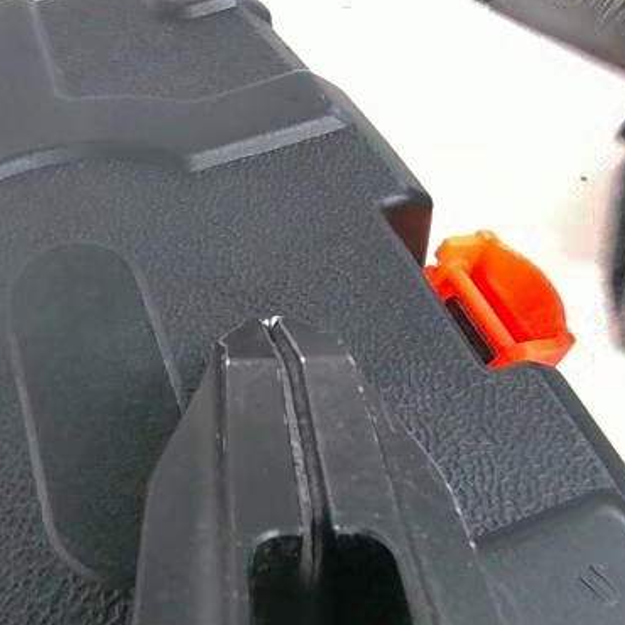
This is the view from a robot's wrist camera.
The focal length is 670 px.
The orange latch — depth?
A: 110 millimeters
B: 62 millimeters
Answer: A
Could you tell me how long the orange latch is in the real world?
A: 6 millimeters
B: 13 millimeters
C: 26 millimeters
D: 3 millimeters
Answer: C
